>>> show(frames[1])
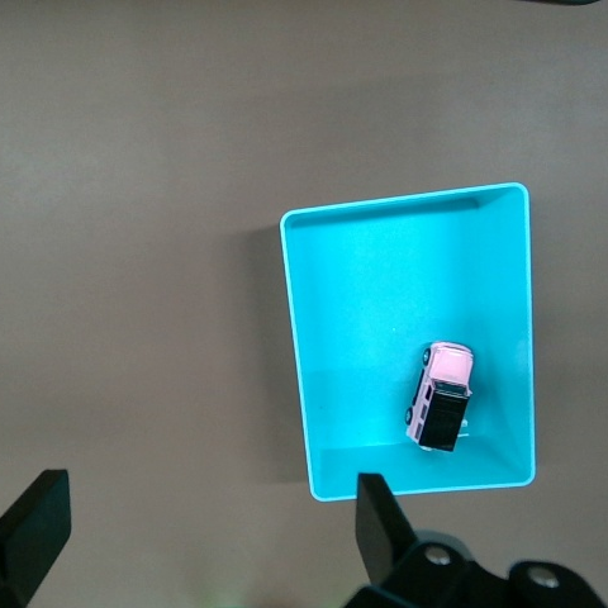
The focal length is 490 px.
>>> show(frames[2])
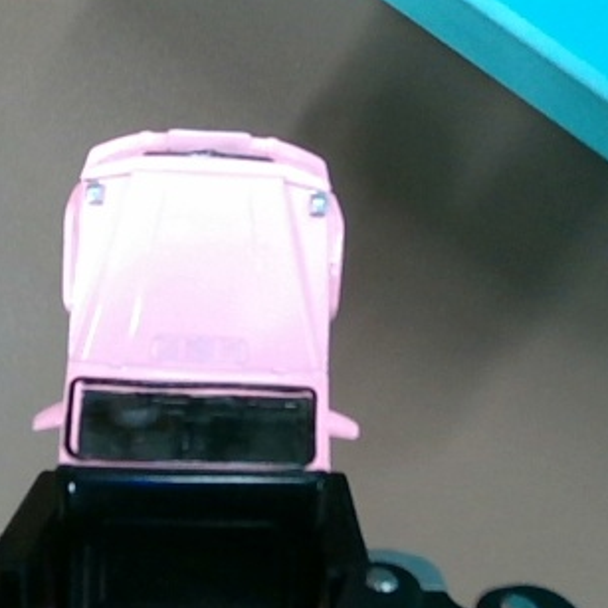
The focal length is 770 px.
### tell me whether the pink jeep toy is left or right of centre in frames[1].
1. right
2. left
1. right

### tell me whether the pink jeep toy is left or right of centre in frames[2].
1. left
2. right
1. left

